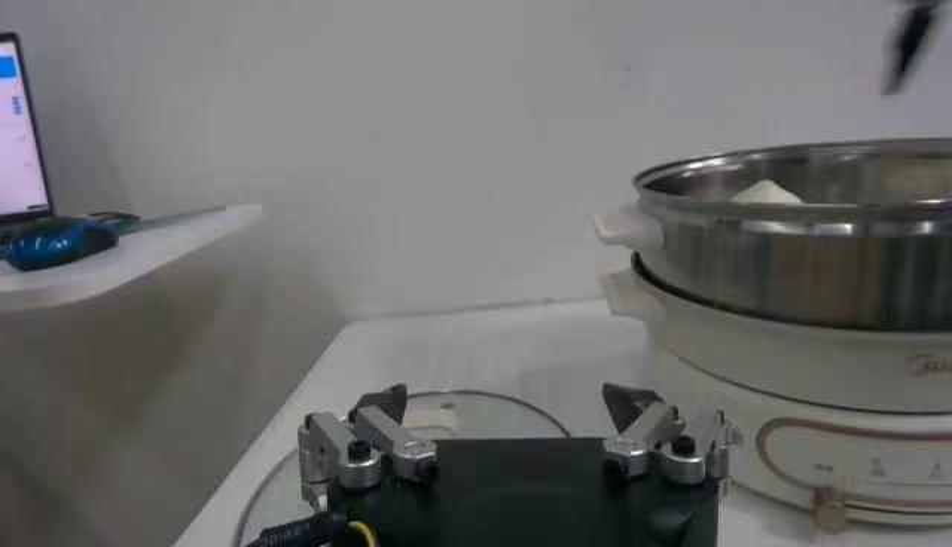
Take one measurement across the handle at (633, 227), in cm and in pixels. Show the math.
Real size ≈ 5.2 cm
Edges: (594, 227), (661, 227)
Size in the image = 661 − 594 = 67 px
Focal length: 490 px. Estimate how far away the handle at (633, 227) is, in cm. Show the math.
Depth = focal length × real size ÷ size in the image = 490 × 5.2 ÷ 67 = 38.0 cm
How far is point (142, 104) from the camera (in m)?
0.691
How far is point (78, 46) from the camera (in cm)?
67.1
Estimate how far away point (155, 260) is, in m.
0.432
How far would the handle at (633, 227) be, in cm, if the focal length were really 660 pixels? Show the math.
Depth = focal length × real size ÷ size in the image = 660 × 5.2 ÷ 67 = 51.2 cm
